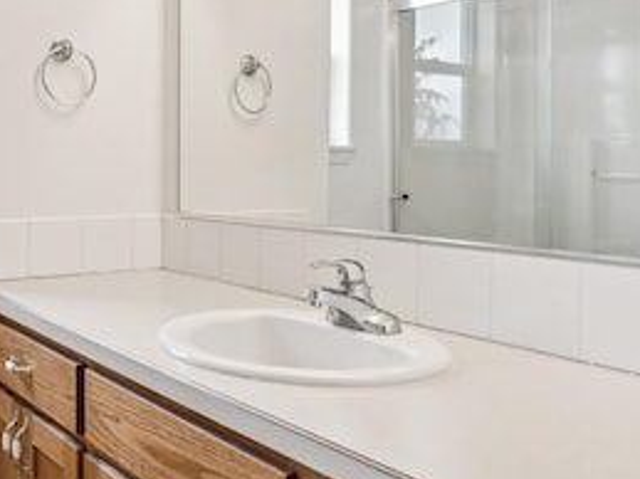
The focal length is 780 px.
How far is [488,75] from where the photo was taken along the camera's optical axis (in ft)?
4.91

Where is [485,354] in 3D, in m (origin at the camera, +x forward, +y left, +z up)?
(1.38, -0.25, -0.18)

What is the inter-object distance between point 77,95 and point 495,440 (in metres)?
1.48

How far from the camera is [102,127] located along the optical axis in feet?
6.81

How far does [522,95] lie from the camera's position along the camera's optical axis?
1.45 m

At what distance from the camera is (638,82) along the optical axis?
4.28ft

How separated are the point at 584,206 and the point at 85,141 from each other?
4.11ft

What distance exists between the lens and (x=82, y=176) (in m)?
2.05

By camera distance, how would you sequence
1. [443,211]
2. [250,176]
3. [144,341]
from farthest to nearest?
[250,176] > [443,211] > [144,341]

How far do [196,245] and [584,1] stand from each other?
114cm

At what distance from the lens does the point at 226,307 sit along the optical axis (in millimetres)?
1683

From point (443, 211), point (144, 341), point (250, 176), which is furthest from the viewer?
point (250, 176)

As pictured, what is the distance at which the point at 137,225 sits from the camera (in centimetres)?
217

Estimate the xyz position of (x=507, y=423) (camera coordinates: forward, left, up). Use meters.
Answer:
(1.02, -0.21, -0.21)

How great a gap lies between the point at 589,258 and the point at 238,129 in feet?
3.15

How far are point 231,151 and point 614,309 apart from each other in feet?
3.39

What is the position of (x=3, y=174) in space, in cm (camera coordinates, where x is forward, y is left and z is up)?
(189, 81, 16)

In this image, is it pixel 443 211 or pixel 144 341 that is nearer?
pixel 144 341

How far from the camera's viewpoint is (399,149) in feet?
5.41

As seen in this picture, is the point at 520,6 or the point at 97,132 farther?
the point at 97,132

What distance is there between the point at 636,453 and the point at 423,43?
0.90 m

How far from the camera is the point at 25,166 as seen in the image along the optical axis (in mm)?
1930

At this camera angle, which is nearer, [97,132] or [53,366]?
[53,366]
